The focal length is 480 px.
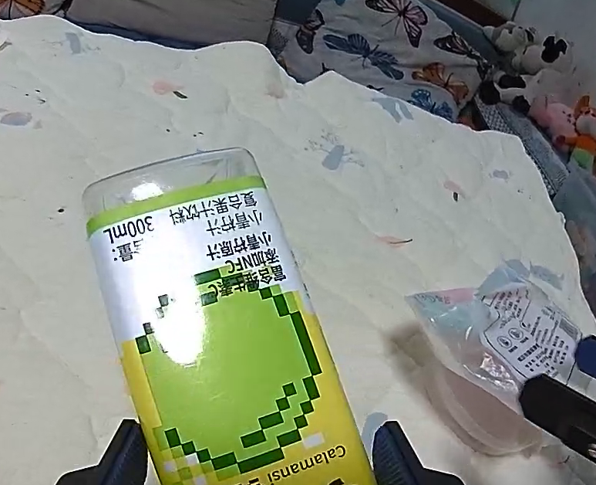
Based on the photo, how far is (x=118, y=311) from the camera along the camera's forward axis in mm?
110

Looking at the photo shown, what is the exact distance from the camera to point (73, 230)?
0.767ft

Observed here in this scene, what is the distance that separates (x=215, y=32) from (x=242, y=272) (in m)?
1.340

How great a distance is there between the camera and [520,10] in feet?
5.530

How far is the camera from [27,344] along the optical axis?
180 mm

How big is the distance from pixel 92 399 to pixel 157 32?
129.2 cm

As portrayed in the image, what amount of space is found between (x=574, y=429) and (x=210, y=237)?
0.133 meters

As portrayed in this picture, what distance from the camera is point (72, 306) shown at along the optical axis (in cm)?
20.3

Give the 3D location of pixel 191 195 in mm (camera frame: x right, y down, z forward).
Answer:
(-28, -13, 123)

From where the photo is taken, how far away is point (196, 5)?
4.044 ft

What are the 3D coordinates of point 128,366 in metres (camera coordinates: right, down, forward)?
(-0.040, 0.029, 0.106)

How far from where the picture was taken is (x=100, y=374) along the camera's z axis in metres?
0.185

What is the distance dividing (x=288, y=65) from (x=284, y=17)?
0.187 meters

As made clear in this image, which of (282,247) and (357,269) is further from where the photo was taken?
(357,269)

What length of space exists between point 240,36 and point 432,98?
0.611 meters

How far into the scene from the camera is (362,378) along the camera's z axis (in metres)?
0.240

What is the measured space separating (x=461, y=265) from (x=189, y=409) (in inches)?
11.77

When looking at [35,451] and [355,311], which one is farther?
[355,311]

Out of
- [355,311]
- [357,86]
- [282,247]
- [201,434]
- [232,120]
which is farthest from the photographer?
[357,86]

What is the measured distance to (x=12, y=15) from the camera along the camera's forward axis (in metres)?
1.049

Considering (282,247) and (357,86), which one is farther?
(357,86)

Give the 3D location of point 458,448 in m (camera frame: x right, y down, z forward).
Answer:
(0.090, 0.109, 0.232)

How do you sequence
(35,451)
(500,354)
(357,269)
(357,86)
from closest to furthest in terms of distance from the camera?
(35,451) < (500,354) < (357,269) < (357,86)
